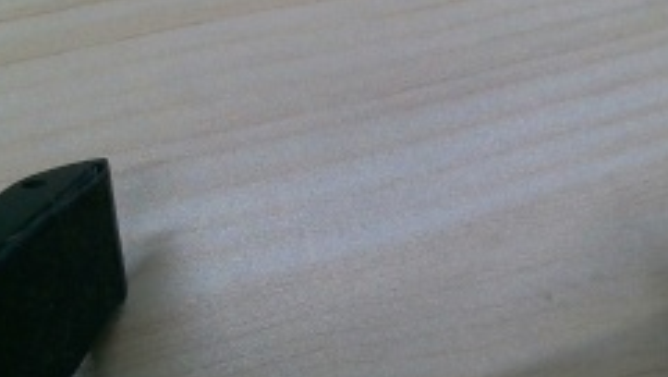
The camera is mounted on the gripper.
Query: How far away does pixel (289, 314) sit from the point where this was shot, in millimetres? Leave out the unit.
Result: 103
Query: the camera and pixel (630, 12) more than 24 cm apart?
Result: No.
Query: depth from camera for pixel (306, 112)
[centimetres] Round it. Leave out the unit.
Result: 12
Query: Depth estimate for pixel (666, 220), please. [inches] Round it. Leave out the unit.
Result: 4
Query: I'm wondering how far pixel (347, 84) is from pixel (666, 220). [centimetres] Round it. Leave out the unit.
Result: 6
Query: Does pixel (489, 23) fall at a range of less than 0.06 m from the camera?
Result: No.
